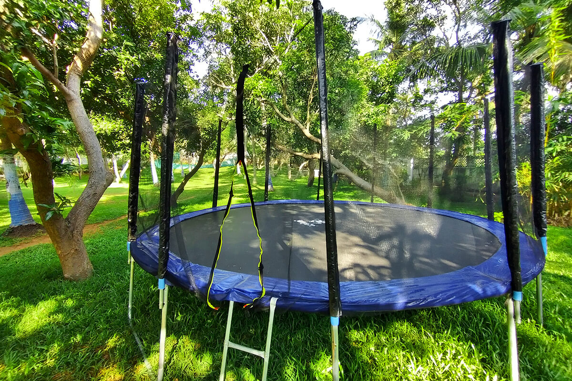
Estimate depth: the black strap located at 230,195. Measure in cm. 216.2 centimeters
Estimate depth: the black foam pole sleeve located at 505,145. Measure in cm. 182.4 centimeters
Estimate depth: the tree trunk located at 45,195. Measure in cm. 308.4 centimeters
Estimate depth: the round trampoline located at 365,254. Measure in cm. 296.2 centimeters
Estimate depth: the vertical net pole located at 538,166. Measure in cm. 254.5 centimeters
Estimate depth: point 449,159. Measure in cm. 268.2 centimeters
